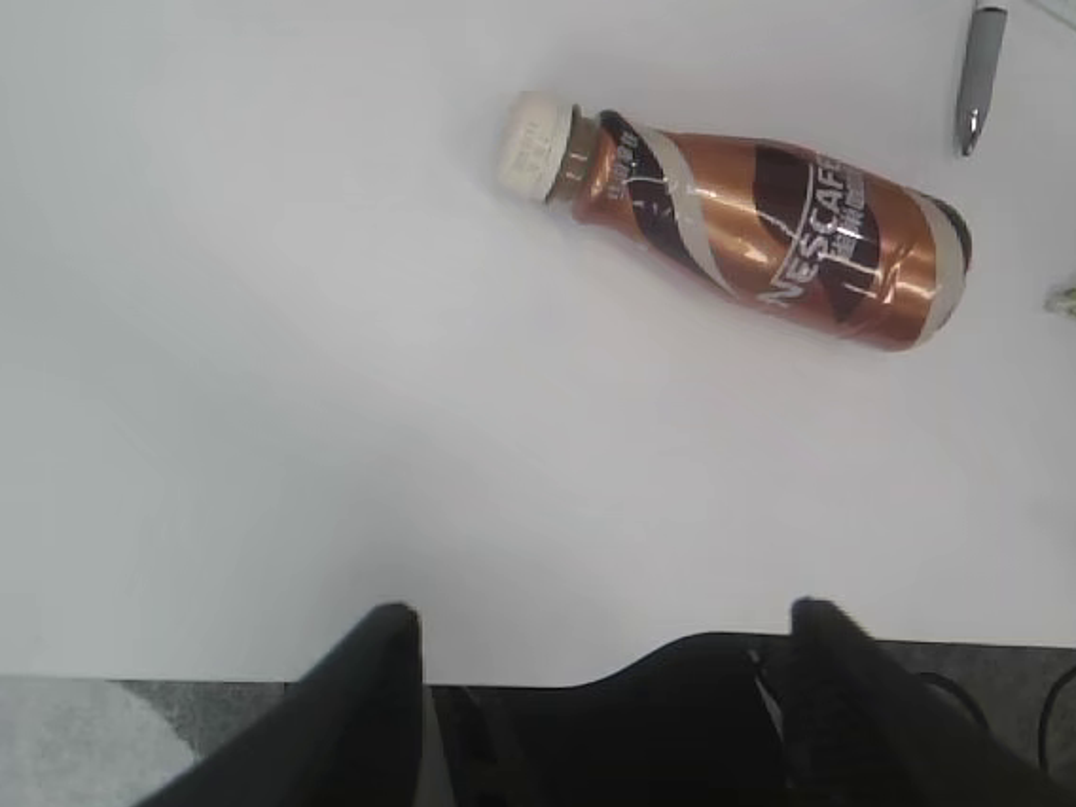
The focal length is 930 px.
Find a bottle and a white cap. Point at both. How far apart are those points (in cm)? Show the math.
Bottle: at (811, 241), depth ≈ 30.6 cm
White cap: at (538, 124), depth ≈ 29.5 cm
Offset across the image ≈ 9.5 cm
Depth offset = 30.6 − 29.5 = 1.1 cm
Straight-line distance = √(offset across the image² + depth offset²) = √(9.5² + 1.1²) = 9.6 cm
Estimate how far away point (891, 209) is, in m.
0.31
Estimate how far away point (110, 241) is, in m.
0.30
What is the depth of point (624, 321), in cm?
34.8
